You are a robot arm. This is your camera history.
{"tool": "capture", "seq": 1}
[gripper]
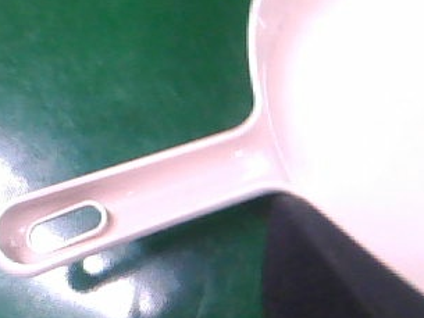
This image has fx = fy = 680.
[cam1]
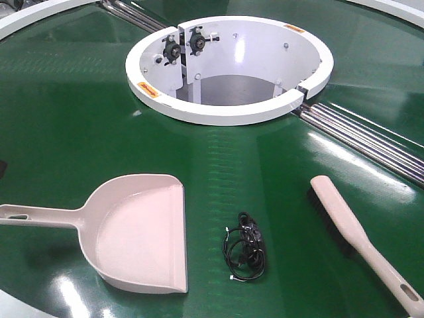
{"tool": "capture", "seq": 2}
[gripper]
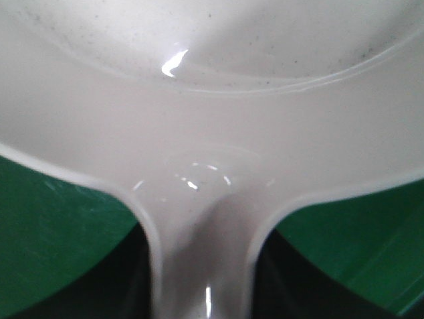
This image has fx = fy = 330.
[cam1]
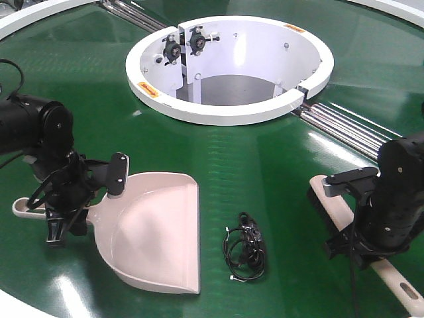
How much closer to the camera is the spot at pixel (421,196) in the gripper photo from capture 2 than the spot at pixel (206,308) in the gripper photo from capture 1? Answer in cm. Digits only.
19.1
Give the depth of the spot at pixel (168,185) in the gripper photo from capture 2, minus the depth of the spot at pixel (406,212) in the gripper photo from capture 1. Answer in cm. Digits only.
-25.3
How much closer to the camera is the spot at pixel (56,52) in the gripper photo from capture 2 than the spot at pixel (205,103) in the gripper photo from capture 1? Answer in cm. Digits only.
25.9
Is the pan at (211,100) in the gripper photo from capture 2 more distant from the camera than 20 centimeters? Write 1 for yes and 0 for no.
0
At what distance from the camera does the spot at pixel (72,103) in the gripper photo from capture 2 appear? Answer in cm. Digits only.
10.9
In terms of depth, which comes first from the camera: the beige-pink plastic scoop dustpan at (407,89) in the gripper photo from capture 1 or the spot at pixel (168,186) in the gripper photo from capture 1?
spot at pixel (168,186) in the gripper photo from capture 1
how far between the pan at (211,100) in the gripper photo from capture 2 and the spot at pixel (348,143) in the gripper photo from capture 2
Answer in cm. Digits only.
5.1
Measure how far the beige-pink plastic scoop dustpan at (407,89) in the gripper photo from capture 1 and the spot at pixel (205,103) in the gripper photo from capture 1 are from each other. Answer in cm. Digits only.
10.6
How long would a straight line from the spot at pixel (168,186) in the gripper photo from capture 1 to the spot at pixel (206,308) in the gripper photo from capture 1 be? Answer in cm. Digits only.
8.8
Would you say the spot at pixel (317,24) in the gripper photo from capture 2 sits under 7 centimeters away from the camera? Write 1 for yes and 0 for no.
0
